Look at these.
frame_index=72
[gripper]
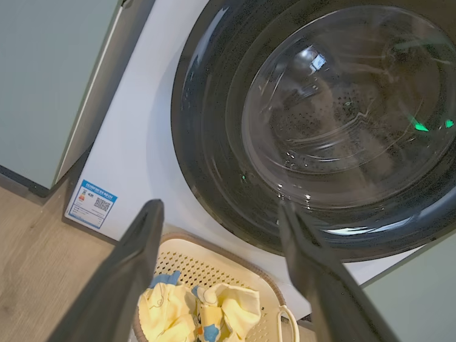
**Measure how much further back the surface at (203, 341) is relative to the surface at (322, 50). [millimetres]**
120mm.

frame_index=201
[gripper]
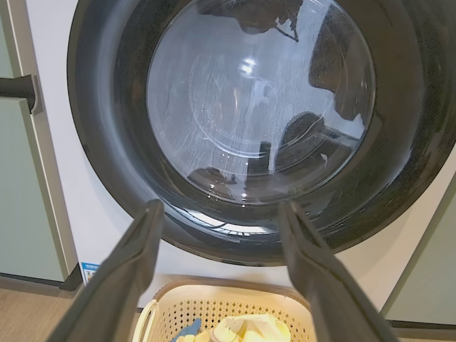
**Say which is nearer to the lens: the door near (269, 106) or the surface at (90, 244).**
The door near (269, 106).

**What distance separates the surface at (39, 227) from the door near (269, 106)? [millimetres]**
457mm.

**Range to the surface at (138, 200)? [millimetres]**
443mm.

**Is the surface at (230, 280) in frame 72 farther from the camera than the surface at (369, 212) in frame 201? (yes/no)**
Yes.

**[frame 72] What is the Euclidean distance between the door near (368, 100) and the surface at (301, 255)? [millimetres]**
402mm.

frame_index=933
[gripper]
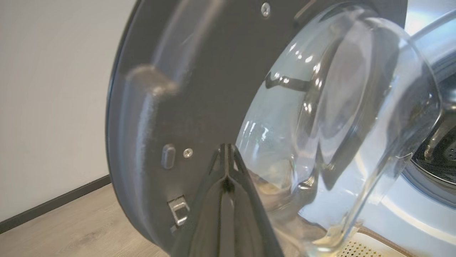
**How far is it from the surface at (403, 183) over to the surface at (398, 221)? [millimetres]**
106mm.

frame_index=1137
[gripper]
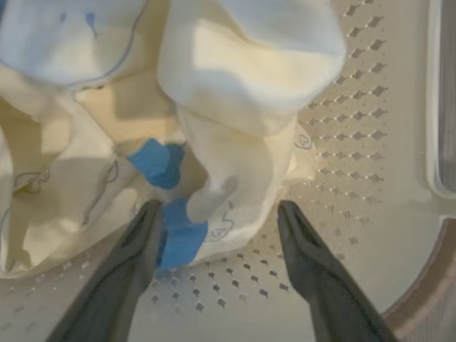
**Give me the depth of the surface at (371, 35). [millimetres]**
151mm.

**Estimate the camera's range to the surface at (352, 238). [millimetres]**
161mm.

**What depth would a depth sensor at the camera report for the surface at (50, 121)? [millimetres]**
160mm.

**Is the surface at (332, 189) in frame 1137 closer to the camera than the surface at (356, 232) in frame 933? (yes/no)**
Yes.

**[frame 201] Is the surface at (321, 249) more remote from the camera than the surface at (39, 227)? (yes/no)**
No.

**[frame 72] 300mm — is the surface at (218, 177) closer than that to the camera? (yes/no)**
No.

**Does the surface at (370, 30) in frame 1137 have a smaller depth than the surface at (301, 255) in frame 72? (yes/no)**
No.

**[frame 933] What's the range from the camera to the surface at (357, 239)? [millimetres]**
443mm.

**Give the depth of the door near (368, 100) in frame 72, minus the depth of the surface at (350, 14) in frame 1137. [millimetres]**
264mm.

